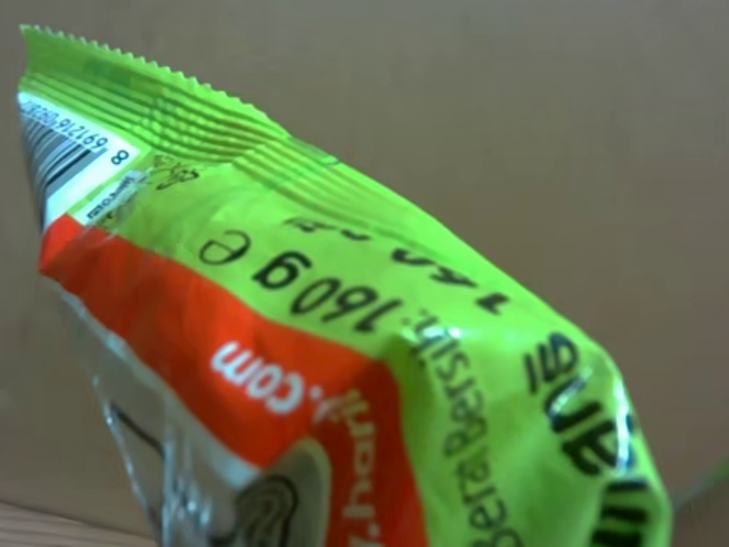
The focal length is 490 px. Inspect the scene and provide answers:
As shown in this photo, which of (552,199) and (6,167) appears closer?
(6,167)

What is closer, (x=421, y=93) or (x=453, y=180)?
(x=421, y=93)

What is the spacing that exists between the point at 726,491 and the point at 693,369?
23.6cm

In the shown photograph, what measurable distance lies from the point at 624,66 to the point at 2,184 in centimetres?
40.8

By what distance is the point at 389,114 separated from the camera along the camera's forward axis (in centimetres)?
31.6

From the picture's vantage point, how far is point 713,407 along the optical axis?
0.537 meters

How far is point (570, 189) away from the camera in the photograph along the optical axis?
1.220 feet

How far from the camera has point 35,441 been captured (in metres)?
0.390

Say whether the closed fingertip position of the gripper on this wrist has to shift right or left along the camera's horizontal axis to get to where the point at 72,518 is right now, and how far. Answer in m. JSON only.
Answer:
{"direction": "left", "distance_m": 0.262}

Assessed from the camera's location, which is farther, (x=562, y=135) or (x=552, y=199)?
(x=552, y=199)

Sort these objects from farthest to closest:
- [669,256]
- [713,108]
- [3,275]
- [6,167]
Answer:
[669,256] → [713,108] → [3,275] → [6,167]

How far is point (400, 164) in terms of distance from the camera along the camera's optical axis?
1.098 feet

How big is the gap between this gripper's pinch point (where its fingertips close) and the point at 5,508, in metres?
0.466

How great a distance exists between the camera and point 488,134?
1.104ft

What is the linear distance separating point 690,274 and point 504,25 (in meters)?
0.275

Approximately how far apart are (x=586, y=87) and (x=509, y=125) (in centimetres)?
5.5

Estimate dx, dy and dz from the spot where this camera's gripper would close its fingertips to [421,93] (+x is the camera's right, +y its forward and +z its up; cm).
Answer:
(4.4, 21.9, 14.8)

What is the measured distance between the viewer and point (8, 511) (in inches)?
15.80

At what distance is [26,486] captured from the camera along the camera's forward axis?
1.351 feet

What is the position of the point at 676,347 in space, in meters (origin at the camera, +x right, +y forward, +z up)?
(0.286, 0.478, -0.068)

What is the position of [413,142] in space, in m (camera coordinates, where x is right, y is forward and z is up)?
(0.032, 0.329, 0.087)

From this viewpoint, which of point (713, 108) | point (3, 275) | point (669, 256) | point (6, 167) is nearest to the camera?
point (6, 167)

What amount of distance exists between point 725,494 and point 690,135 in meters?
0.484

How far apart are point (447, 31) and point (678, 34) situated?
0.155m

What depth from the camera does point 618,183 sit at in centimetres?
37.8

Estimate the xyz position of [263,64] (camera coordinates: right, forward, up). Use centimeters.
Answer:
(-6.0, 28.5, 12.3)

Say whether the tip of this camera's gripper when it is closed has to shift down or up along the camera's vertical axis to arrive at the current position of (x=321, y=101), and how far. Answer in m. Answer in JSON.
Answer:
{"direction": "up", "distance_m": 0.141}
